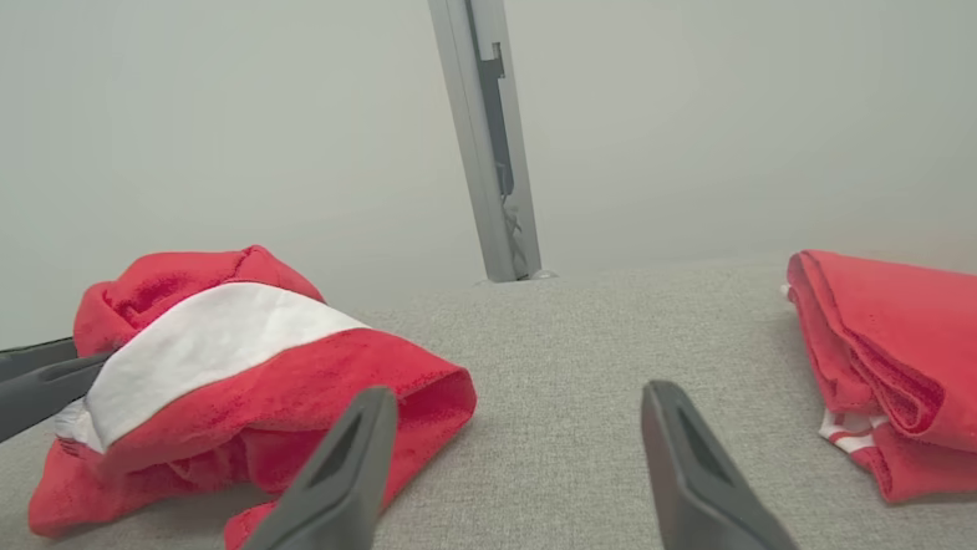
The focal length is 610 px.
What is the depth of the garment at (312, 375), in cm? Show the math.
True size: about 13.4 cm
Opposite edges: (85, 397), (450, 363)
Size in pixels = sqrt((450 - 85)^2 + (397 - 363)^2) = 367 px
Distance = focal length * true size / size in pixels = 610 * 13.4 / 367 = 22.3 cm
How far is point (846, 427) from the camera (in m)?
0.241
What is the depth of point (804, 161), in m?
0.652
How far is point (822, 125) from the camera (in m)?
0.631
